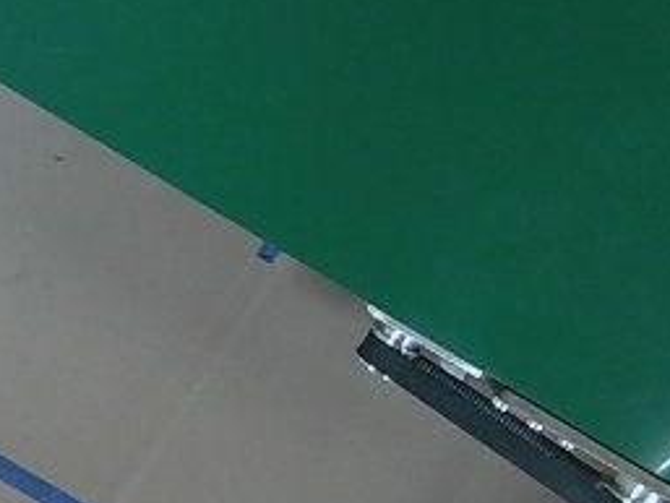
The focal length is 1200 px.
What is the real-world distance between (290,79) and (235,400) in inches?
6.30

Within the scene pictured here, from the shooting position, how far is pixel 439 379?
1.478 ft

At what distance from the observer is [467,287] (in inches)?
16.55

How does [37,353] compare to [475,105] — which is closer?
[475,105]

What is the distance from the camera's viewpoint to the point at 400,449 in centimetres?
51.2

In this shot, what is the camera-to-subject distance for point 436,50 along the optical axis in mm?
401

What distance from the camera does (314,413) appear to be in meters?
0.506

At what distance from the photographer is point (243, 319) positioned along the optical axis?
494 millimetres

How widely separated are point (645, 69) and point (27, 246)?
24.3 cm

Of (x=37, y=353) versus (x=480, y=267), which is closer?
(x=480, y=267)

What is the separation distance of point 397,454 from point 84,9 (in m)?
0.233

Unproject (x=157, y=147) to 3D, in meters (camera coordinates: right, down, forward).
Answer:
(-0.059, -0.035, 0.401)

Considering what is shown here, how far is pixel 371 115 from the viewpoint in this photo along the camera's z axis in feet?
1.325

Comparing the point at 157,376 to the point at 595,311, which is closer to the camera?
the point at 595,311

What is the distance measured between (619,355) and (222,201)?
0.483ft

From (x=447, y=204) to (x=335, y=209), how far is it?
38mm

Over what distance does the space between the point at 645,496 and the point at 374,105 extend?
0.177 meters

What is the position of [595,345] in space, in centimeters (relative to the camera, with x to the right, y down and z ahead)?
(8.9, 3.3, 42.9)

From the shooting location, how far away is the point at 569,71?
406 mm

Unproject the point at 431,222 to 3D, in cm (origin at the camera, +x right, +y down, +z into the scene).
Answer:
(3.2, -1.0, 41.4)

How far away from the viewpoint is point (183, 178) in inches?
15.91
